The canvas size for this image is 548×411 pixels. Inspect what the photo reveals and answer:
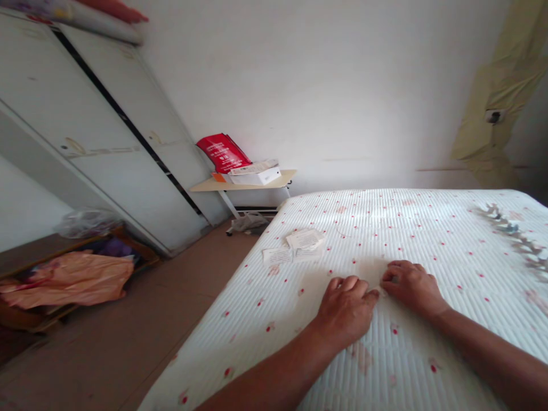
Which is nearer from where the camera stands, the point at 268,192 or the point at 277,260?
the point at 277,260

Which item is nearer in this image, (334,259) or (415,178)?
(334,259)

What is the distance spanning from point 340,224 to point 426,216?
0.861 feet

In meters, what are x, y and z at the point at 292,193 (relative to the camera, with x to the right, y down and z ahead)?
(0.155, -0.136, 1.498)

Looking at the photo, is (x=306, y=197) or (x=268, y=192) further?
(x=268, y=192)

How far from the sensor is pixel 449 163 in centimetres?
92.8

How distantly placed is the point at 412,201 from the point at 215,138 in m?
1.366

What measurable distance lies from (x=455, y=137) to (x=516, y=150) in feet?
1.219

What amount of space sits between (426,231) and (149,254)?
1843 millimetres

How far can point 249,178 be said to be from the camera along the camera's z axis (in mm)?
1300

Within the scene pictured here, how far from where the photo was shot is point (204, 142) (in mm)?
1431

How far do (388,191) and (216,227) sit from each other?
1.722m

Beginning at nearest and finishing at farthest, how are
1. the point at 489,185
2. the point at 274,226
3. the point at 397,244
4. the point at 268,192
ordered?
1. the point at 397,244
2. the point at 274,226
3. the point at 489,185
4. the point at 268,192

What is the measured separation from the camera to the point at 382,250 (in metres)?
0.395

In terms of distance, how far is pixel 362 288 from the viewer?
0.947 ft

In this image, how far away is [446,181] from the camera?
3.267 ft

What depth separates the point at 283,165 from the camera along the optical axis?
1466mm

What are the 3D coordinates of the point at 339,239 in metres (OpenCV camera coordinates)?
(0.181, 0.126, 0.477)

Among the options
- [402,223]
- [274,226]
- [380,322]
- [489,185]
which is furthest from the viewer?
[489,185]

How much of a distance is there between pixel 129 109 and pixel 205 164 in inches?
24.25

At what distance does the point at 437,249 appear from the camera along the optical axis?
34.4 cm

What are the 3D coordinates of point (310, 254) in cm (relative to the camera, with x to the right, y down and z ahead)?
(9.3, 16.8, 45.7)

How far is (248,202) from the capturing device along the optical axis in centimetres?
188.7
